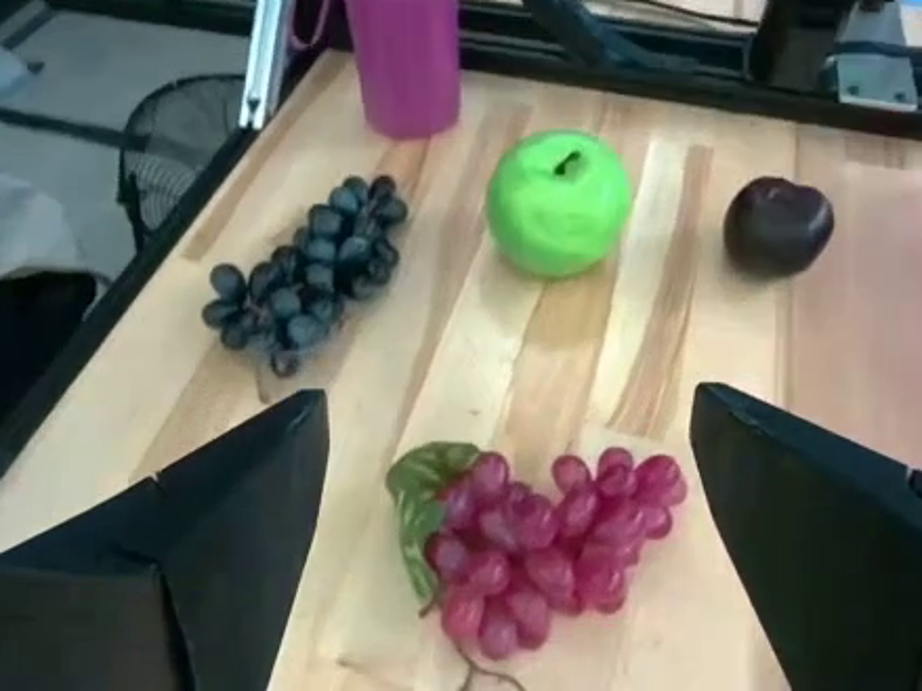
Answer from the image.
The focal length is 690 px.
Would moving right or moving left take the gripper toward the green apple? Right
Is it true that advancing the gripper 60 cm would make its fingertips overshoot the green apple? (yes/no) Yes
